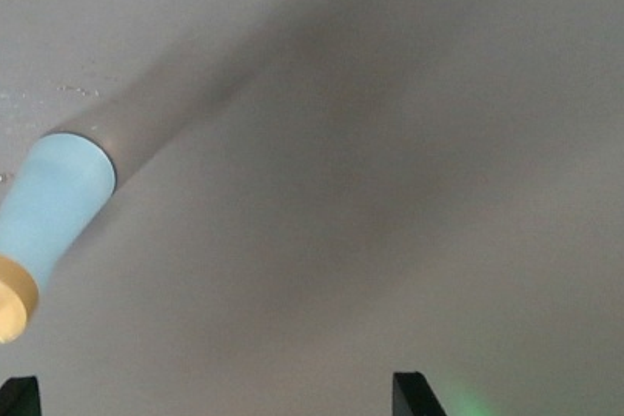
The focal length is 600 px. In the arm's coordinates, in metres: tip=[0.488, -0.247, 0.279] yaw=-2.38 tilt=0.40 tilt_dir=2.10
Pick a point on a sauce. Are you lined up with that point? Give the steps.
Sauce: pixel (46, 214)
Going straight down, the gripper lands at: (275, 51)
Gap right in the image ≈ -0.133 m
Gap up in the image ≈ -0.070 m
Image right, in the arm's axes = (cos(yaw), sin(yaw)) = (cos(-2.38), sin(-2.38)) = (-0.724, -0.690)
Image up, in the arm's axes = (-sin(yaw), cos(yaw)) = (0.690, -0.724)
Move = gap right × image right + gap up × image up = -0.133 × (-0.724, -0.690) + (-0.070) × (0.690, -0.724) = (0.048, 0.142) m
New position = tip + move = (0.488, -0.247) + (0.048, 0.142) = (0.536, -0.105) m
Length of the move = √(0.048² + 0.142²) = 0.150 m
Lined up (within 0.02 m)? 0.150 ≥ 0.02, so no
